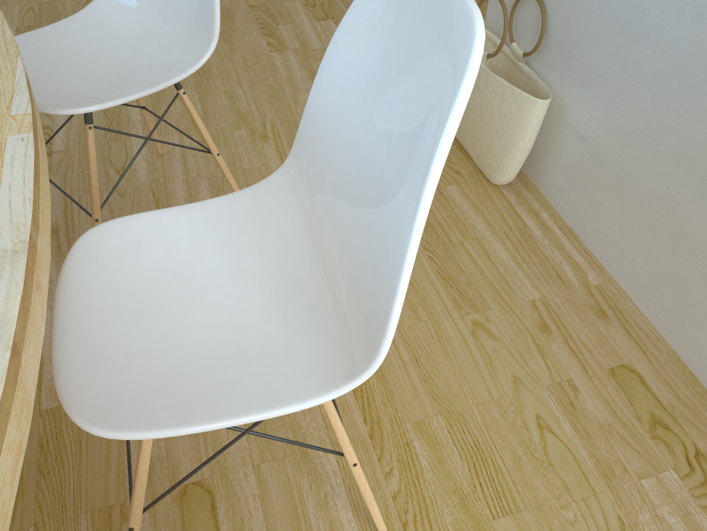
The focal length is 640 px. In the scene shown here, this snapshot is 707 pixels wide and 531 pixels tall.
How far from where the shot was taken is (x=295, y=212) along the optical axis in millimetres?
1002

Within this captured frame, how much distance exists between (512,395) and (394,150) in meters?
0.77

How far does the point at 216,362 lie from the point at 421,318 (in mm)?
733

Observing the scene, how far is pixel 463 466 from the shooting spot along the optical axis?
1241 millimetres

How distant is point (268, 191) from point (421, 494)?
0.62 m

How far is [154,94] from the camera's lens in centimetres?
214

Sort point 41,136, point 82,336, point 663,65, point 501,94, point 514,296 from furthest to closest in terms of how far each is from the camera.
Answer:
point 501,94 → point 514,296 → point 663,65 → point 82,336 → point 41,136

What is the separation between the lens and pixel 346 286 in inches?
34.5

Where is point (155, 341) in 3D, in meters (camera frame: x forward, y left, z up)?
(0.86, 0.26, -0.10)

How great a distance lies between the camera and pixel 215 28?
51.2 inches

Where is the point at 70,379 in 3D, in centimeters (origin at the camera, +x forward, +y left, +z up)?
(79, 34, -14)

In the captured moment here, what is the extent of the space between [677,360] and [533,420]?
0.38 metres

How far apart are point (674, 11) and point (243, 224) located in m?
0.94

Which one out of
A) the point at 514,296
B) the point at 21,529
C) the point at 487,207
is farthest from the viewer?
the point at 487,207

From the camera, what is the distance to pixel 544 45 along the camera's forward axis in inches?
65.5

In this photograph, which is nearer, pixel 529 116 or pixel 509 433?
pixel 509 433

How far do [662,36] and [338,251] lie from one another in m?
0.86

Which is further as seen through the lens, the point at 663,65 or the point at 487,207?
the point at 487,207

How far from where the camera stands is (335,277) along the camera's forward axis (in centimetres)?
90

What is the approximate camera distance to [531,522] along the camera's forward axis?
117 centimetres

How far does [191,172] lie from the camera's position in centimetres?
184

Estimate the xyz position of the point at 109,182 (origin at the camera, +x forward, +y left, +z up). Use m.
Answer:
(1.80, 0.69, 0.23)
